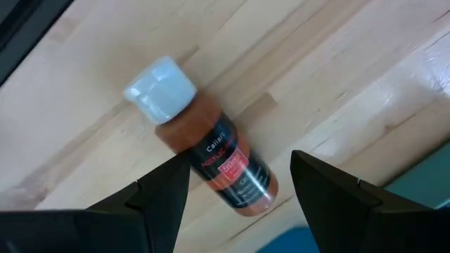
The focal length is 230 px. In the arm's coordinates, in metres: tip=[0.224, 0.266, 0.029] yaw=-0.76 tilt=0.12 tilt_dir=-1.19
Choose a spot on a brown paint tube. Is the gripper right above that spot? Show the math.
Brown paint tube: at (197, 131)
Going straight down, the gripper lands at: (244, 157)
Error right in the picture ≈ -0.022 m
Error up in the picture ≈ 0.016 m
Picture right, in the arm's axes = (cos(yaw), sin(yaw)) = (cos(-0.76), sin(-0.76)) = (0.725, -0.689)
Picture up, in the arm's axes = (-sin(yaw), cos(yaw)) = (0.689, 0.725)
Move = error right * picture right + error up * picture up = -0.022 * (0.725, -0.689) + 0.016 * (0.689, 0.725) = (-0.005, 0.027) m
Goal = tip + move = (0.224, 0.266) + (-0.005, 0.027) = (0.219, 0.293) m
Length of the move = sqrt((-0.005)^2 + 0.027^2) = 0.027 m
Lined up (within 0.02 m)? 0.027 >= 0.02, so no
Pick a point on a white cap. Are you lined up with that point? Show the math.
White cap: at (162, 91)
Going straight down, the gripper lands at: (244, 157)
Error right in the picture ≈ -0.037 m
Error up in the picture ≈ 0.033 m
Picture right, in the arm's axes = (cos(yaw), sin(yaw)) = (cos(-0.76), sin(-0.76)) = (0.725, -0.689)
Picture up, in the arm's axes = (-sin(yaw), cos(yaw)) = (0.689, 0.725)
Move = error right * picture right + error up * picture up = -0.037 * (0.725, -0.689) + 0.033 * (0.689, 0.725) = (-0.004, 0.049) m
Goal = tip + move = (0.224, 0.266) + (-0.004, 0.049) = (0.220, 0.315) m
Length of the move = sqrt((-0.004)^2 + 0.049^2) = 0.049 m
Lined up (within 0.02 m)? 0.049 >= 0.02, so no
